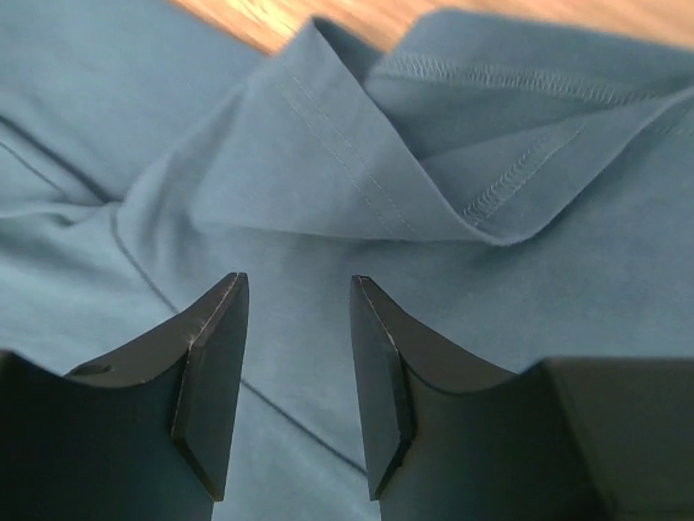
So if I just push forward from here, do I pass within 3.6 centimetres of the cloth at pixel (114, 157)?
No
How far forward along the gripper's axis does the cloth sit relative to the gripper's fingertips? (in cm) Just the number.
7.5
